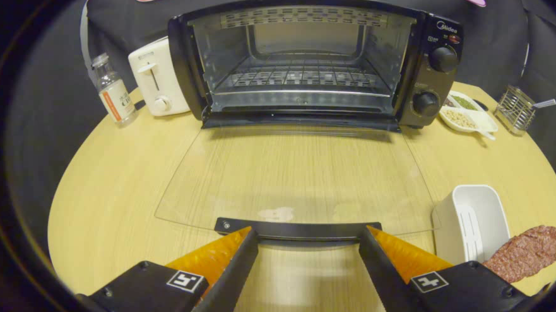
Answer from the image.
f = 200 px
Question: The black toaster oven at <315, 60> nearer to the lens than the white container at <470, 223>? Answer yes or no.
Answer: No

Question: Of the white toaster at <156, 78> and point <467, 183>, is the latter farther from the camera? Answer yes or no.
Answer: No

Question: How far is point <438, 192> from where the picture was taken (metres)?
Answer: 0.17 metres or so.

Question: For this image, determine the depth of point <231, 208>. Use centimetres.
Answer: 19 centimetres.

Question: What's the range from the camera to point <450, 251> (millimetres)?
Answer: Roughly 100 millimetres.

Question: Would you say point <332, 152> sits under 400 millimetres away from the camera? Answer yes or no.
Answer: Yes

